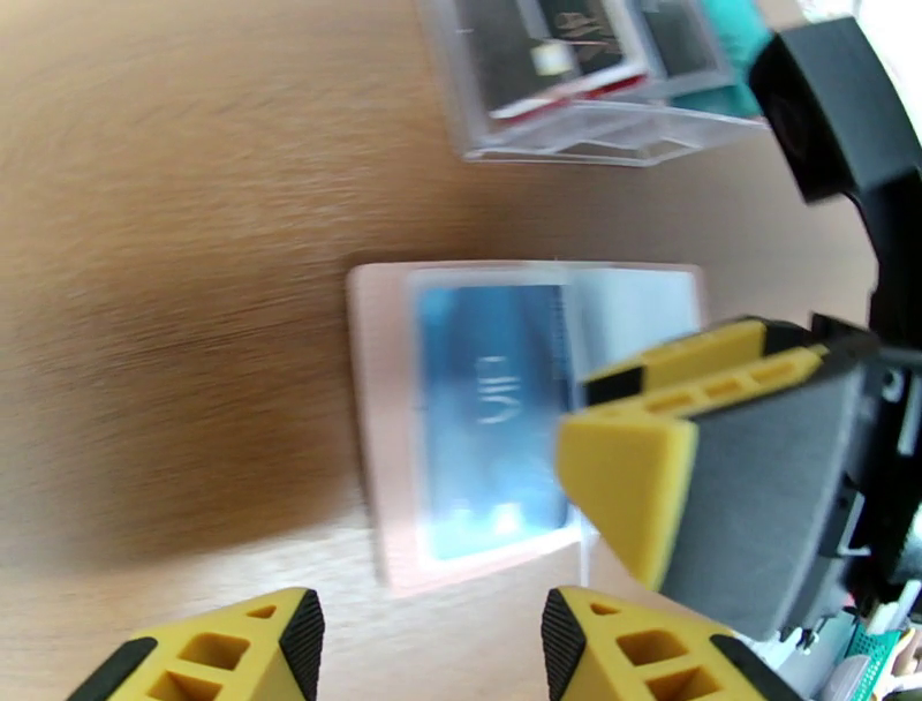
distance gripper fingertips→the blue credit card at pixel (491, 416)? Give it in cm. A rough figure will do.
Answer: ~7 cm
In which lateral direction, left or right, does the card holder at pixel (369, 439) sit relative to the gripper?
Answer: Left
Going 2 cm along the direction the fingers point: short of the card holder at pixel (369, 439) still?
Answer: Yes
